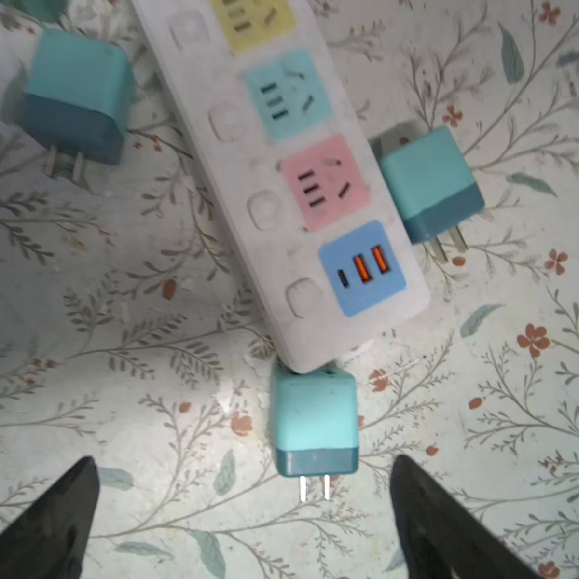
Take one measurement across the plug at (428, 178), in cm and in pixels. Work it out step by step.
Physical span ≈ 7.5 cm
Edge pixels: (406, 129), (461, 252)
Span in pixels = √((461 − 406)² + (252 − 129)²) = 135 px
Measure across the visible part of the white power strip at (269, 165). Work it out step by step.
Physical span ≈ 7.8 cm
Edge pixels: (210, 190), (360, 127)
Span in pixels = √((360 − 210)² + (190 − 127)²) = 163 px
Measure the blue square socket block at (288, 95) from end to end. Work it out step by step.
Physical span ≈ 3.3 cm
Edge pixels: (257, 109), (321, 81)
Span in pixels = √((321 − 257)² + (109 − 81)²) = 70 px
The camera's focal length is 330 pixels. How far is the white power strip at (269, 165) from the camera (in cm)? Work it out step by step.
Depth = focal length × physical span ÷ span in pixels = 330 × 7.8 ÷ 163 = 15.8 cm
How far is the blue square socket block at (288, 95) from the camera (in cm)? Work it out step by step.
Depth = focal length × physical span ÷ span in pixels = 330 × 3.3 ÷ 70 = 15.6 cm
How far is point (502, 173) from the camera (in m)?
0.194
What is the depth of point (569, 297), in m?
0.196
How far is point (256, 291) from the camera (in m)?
0.154
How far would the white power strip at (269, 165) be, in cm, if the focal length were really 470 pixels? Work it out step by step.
Depth = focal length × physical span ÷ span in pixels = 470 × 7.8 ÷ 163 = 22.5 cm
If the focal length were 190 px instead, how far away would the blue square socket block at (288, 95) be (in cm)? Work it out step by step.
Depth = focal length × physical span ÷ span in pixels = 190 × 3.3 ÷ 70 = 9.0 cm
